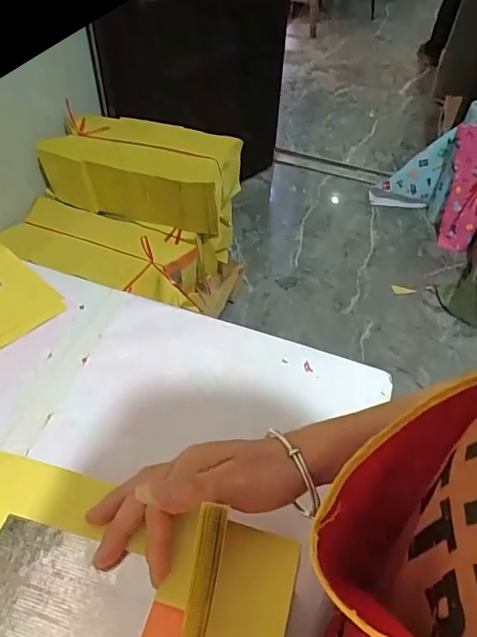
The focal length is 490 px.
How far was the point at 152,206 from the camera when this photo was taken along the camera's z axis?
53.67 inches

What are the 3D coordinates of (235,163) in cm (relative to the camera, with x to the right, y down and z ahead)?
(-1.0, -44.2, 140.1)

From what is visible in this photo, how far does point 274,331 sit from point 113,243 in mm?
687

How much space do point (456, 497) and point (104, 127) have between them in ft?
4.508

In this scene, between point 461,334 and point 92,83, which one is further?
point 461,334

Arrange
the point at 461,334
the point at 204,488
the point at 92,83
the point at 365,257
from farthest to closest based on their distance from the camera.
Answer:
1. the point at 365,257
2. the point at 461,334
3. the point at 92,83
4. the point at 204,488

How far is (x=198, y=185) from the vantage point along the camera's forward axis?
1.228m

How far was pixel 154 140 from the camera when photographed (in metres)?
1.277

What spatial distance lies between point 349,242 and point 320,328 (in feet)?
1.540

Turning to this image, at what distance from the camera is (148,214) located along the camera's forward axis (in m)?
1.392

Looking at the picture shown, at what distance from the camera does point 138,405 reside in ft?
1.540

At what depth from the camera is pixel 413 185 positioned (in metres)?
2.130

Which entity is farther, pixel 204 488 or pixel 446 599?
pixel 204 488

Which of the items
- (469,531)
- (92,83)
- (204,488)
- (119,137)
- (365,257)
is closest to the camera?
(469,531)

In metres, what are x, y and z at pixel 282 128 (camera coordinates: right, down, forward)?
(0.222, -0.962, 2.486)

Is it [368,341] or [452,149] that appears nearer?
[368,341]

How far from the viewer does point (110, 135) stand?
4.380 feet

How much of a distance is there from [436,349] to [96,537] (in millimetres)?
1613

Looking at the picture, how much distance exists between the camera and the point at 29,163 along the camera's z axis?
1.518m

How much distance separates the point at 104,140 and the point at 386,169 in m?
1.528

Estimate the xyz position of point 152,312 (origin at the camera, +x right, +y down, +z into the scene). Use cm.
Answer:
(-9.6, -0.7, 54.8)

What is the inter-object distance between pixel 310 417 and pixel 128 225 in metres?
0.991

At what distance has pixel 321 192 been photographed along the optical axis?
228.4cm
